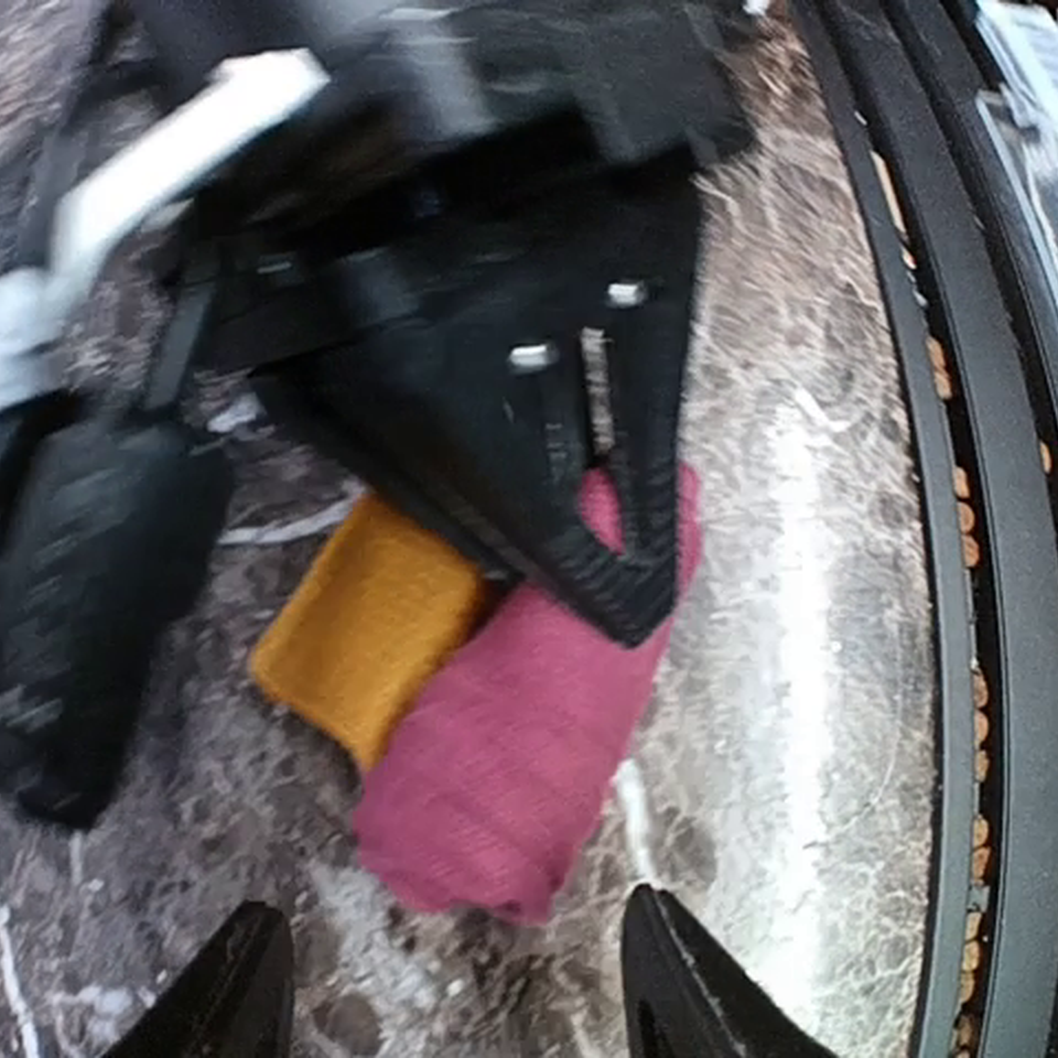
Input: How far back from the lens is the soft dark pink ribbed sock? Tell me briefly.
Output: The soft dark pink ribbed sock has a depth from the camera of 12.0cm.
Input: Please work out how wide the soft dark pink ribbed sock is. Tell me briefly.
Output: The physical width of the soft dark pink ribbed sock comes out to 3.9cm.
